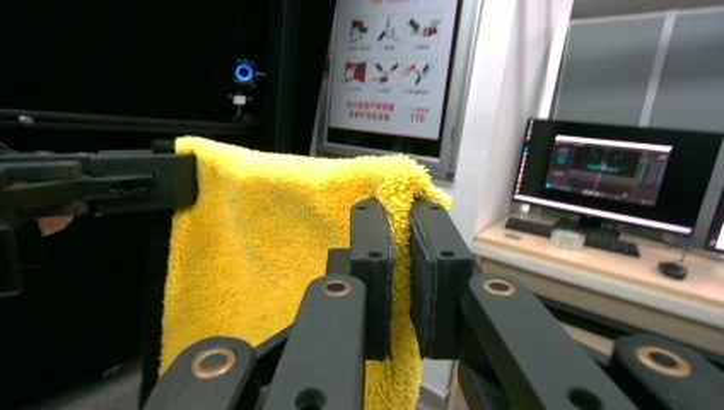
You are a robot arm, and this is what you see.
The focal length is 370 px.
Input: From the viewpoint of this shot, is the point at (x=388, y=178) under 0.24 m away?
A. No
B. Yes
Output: B
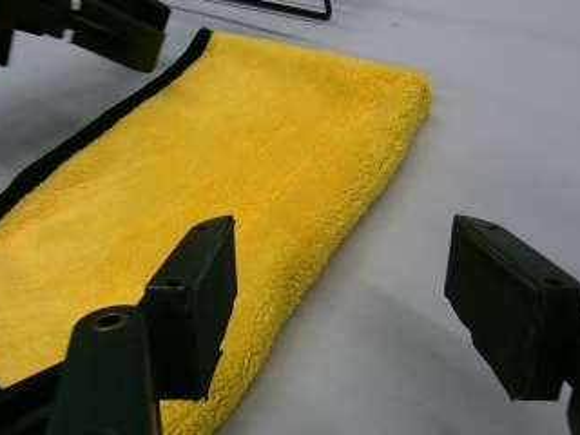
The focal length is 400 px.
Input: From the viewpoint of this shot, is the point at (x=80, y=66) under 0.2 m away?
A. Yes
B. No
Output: B
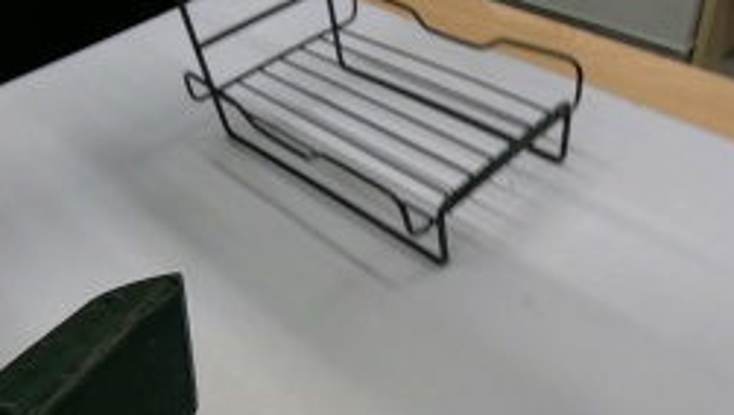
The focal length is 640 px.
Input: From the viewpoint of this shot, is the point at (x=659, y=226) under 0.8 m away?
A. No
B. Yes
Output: B
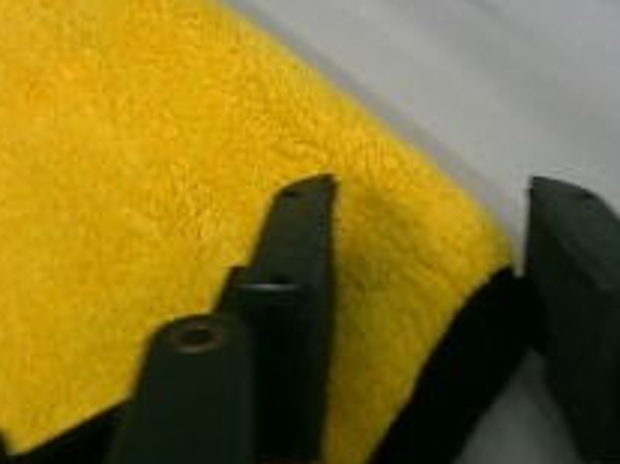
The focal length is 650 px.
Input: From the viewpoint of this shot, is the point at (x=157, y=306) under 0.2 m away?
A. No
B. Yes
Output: B
